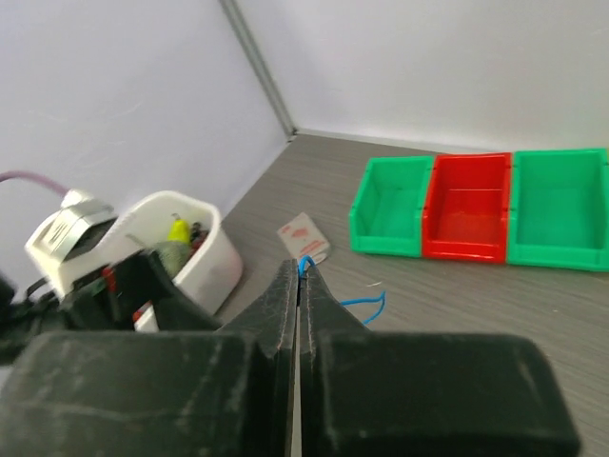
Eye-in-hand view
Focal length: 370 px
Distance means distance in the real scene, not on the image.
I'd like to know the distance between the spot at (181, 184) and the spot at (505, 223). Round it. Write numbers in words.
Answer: sixty-seven centimetres
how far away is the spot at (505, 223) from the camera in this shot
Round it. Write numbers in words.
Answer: fifty-two centimetres
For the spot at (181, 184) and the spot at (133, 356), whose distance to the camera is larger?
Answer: the spot at (181, 184)
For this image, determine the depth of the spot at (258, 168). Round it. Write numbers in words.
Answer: one hundred one centimetres
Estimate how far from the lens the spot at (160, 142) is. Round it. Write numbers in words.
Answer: seventy-nine centimetres
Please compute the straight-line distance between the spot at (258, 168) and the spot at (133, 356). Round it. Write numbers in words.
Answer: one hundred centimetres
